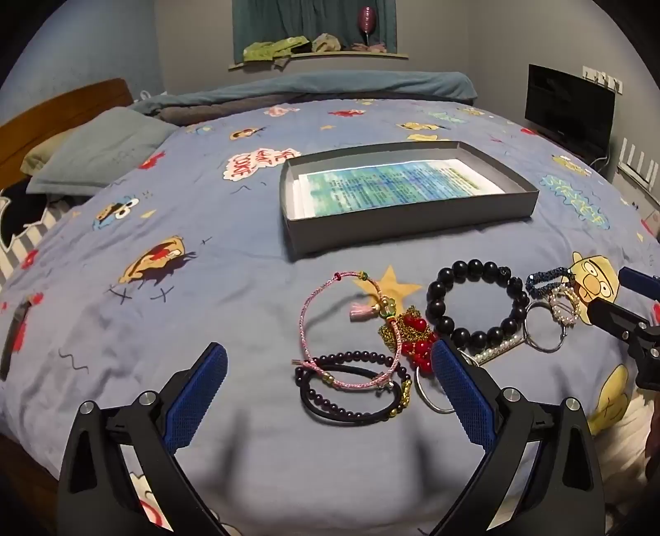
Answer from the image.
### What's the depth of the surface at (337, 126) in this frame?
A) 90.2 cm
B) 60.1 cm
B) 60.1 cm

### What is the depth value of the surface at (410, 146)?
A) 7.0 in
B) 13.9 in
B) 13.9 in

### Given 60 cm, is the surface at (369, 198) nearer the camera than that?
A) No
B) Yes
B) Yes

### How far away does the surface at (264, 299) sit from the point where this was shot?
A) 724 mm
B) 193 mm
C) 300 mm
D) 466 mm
B) 193 mm

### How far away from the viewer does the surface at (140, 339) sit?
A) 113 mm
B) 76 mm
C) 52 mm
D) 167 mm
D) 167 mm

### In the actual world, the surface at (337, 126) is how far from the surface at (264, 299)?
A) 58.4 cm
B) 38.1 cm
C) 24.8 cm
A) 58.4 cm

